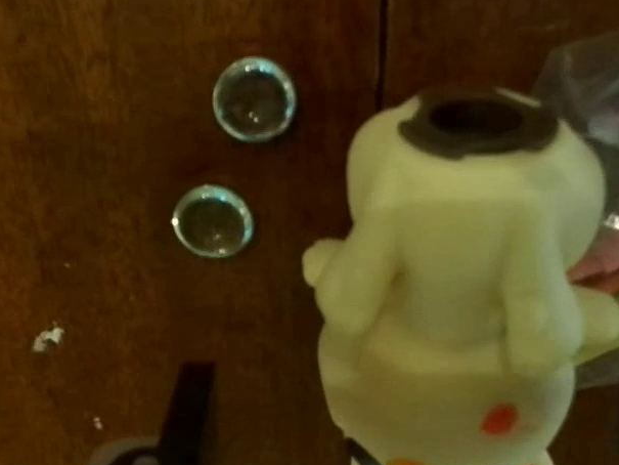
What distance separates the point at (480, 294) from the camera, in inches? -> Looks like 5.3 inches.
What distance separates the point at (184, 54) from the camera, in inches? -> Looks like 6.9 inches.
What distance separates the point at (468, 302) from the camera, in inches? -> Looks like 5.3 inches.
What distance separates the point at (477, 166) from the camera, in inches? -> Looks like 5.0 inches.
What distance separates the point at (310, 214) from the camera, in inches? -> Looks like 7.6 inches.
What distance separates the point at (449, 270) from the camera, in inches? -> Looks like 5.2 inches.
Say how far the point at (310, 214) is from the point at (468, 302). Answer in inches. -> The distance is about 2.6 inches.
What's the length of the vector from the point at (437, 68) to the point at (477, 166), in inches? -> 2.2 inches or so.
